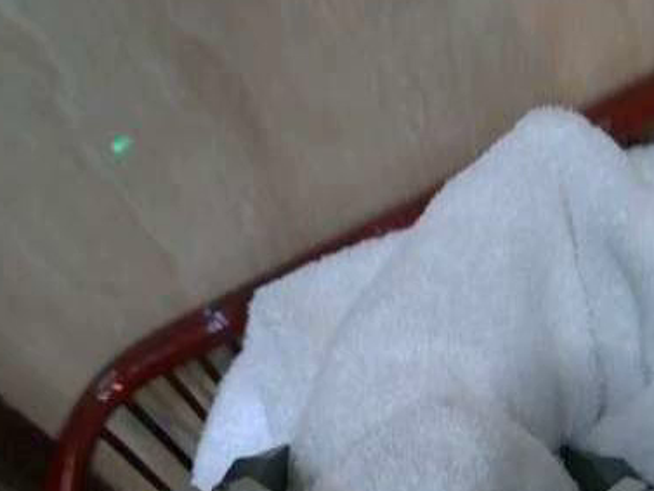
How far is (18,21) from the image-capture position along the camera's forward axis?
0.193 metres

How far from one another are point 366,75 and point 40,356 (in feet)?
0.580

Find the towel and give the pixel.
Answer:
(566, 302)

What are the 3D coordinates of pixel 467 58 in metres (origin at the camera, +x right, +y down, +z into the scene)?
(0.056, -0.055, 0.218)

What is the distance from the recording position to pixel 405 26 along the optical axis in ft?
0.683

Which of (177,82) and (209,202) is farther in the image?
(209,202)

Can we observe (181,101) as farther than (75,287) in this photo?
No

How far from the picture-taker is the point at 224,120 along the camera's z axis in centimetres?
22.0

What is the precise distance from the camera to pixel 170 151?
8.81 inches

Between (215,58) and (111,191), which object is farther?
(111,191)

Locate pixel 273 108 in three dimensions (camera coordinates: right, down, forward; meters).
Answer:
(-0.019, -0.039, 0.220)

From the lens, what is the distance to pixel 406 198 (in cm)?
24.8

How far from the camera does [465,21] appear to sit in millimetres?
210

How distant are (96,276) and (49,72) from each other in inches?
2.81

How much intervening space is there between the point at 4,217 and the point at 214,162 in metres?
0.081

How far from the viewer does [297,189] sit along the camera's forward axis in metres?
0.241

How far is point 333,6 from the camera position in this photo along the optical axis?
0.662 feet

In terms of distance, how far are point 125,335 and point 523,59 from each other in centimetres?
19.7
